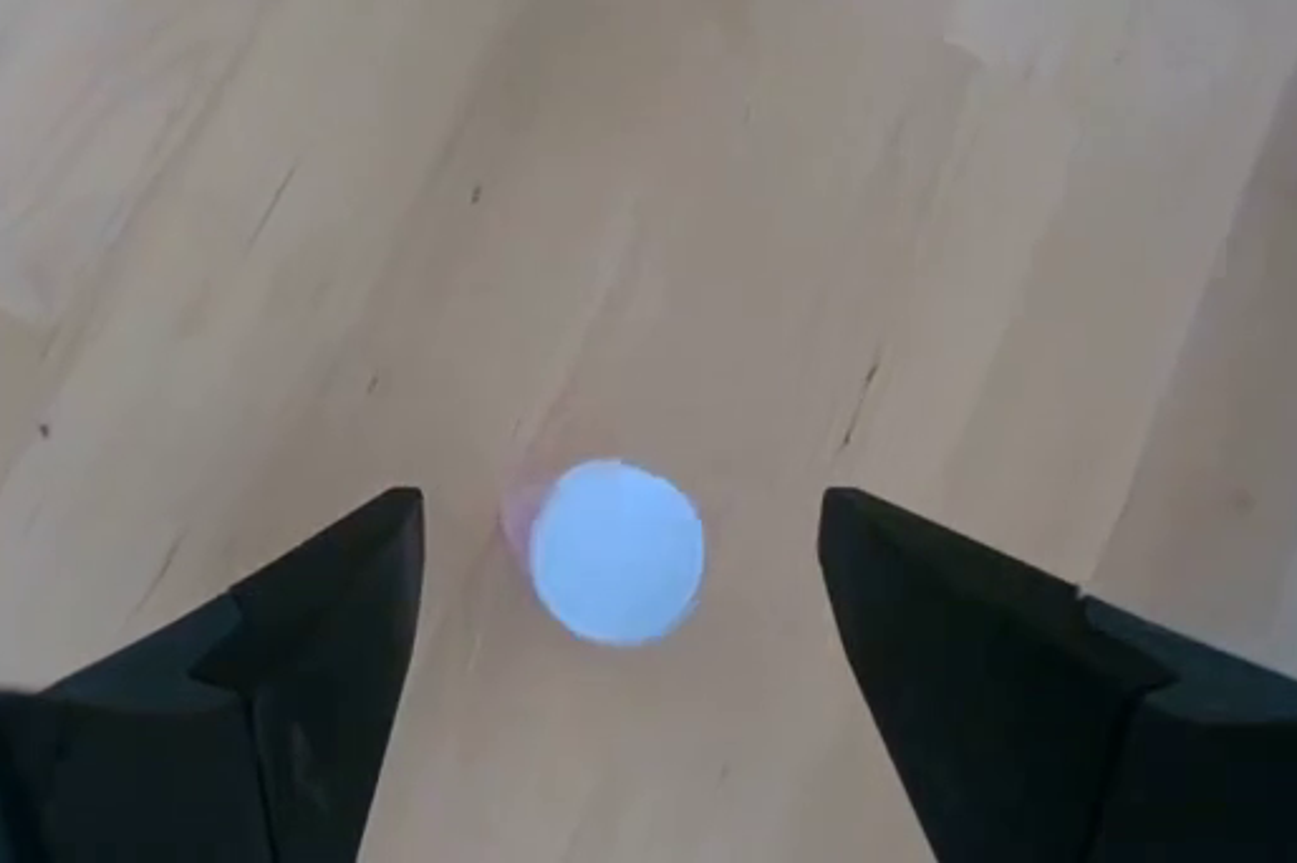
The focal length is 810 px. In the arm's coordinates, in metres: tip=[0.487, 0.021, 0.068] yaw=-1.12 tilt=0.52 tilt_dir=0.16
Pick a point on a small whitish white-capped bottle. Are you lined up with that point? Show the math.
Small whitish white-capped bottle: at (599, 523)
Spot straight below the gripper: (600, 536)
Offset right in the image ≈ 0.000 m
Offset up in the image ≈ 0.002 m
Image right, in the arm's axes = (cos(yaw), sin(yaw)) = (cos(-1.12), sin(-1.12)) = (0.436, -0.900)
Image up, in the arm's axes = (-sin(yaw), cos(yaw)) = (0.900, 0.436)
Move = offset right × image right + offset up × image up = 0.000 × (0.436, -0.900) + 0.002 × (0.900, 0.436) = (0.002, 0.001) m
Target = tip + move = (0.487, 0.021) + (0.002, 0.001) = (0.489, 0.022) m
Distance to move = √(0.002² + 0.001²) = 0.002 m
Lined up (within 0.02 m)? 0.002 < 0.02, so yes
